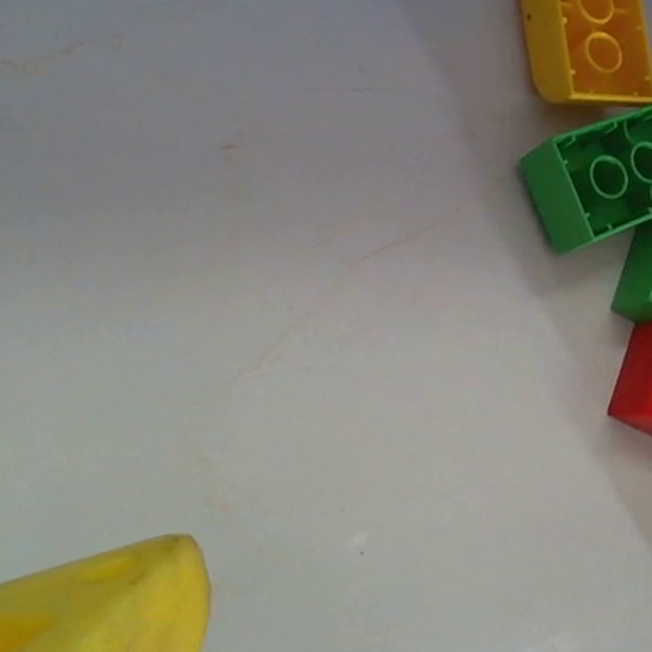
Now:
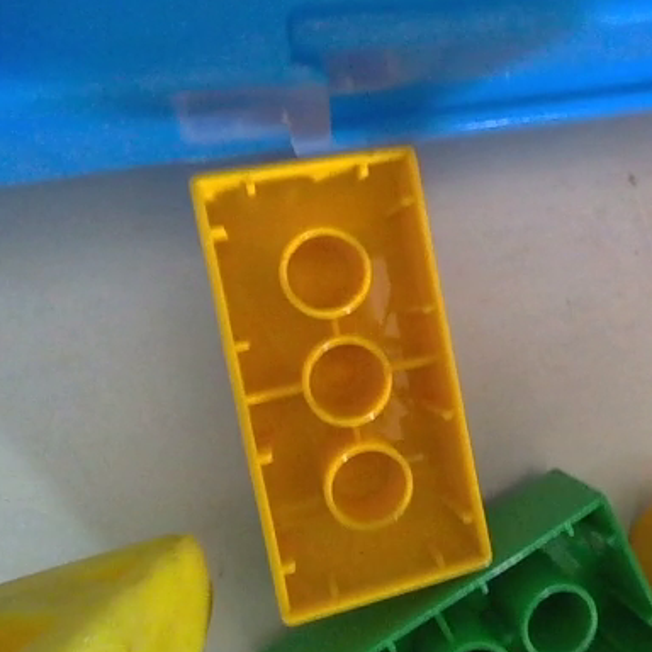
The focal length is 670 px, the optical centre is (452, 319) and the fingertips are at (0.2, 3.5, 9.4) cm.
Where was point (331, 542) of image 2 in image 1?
[588, 71]
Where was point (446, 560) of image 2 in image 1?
[638, 94]
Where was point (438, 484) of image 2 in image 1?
[633, 62]
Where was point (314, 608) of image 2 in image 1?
[584, 93]
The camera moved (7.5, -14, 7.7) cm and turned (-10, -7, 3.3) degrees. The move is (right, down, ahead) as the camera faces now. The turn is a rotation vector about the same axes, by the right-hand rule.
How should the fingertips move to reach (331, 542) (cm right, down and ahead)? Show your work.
In image 1: (588, 71)
Lens distortion: small
Without the rotation = (588, 71) rotated by (10, 7, -3.3) degrees = (672, -96)
Disparity in y = -96 - 542 = -638 px
Pixels from centre = -96 - 319 = -415 px
Depth = (focal length × move down - pixels from centre × move ahead) / disparity = (670 × (-14) - (-415) × 7.7) / (-638) = (-9380 - (-3195.5)) / (-638) = -6184.5 / (-638) = 9.7 cm
Right of the camera = (x - centre x) × depth / focal length = (331 - 452) × 9.7 / 670 = -1.8 cm
Down from the camera = (y - centre y) × depth / focal length = (542 - 319) × 9.7 / 670 = 3.2 cm
From the fingertips = (right, down, depth) - fingertips = (-1.8, 3.2, 9.7) - (0.2, 3.5, 9.4) = (-2.0, -0.3, 0.3) cm
Would closing now pinch that exact spot? yes
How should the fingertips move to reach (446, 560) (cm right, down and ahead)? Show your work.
In image 1: (638, 94)
Lens distortion: small
Without the rotation = (638, 94) rotated by (10, 7, -3.3) degrees = (731, -74)
Disparity in y = -74 - 560 = -634 px
Pixels from centre = -74 - 319 = -393 px
Depth = (focal length × move down - pixels from centre × move ahead) / disparity = (670 × (-14) - (-393) × 7.7) / (-634) = (-9380 - (-3026.1)) / (-634) = -6353.9 / (-634) = 10.0 cm
Right of the camera = (x - centre x) × depth / focal length = (446 - 452) × 10.0 / 670 = -0.1 cm
Down from the camera = (y - centre y) × depth / focal length = (560 - 319) × 10.0 / 670 = 3.6 cm
From the fingertips = (right, down, depth) - fingertips = (-0.1, 3.6, 10.0) - (0.2, 3.5, 9.4) = (-0.3, 0.1, 0.6) cm
Would closing now pinch that exact spot? maybe
